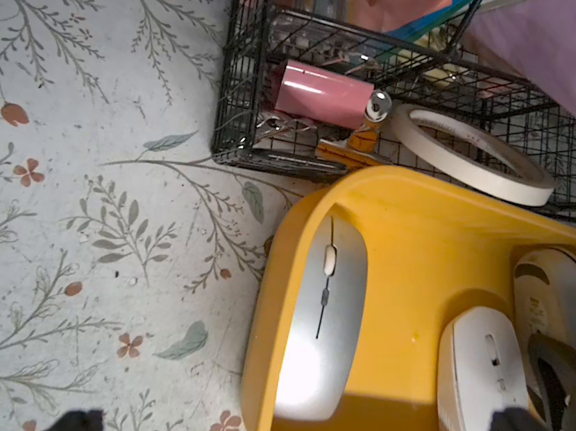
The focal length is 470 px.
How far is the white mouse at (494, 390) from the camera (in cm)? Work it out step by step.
Real size ≈ 5.6 cm
Edge pixels: (437, 390), (527, 390)
Apparent size = 527 − 437 = 90 px
Distance from the camera = focal length × real size / apparent size = 470 × 5.6 / 90 = 29.2 cm
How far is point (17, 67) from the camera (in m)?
0.22
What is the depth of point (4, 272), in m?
0.22
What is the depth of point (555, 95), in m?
0.21
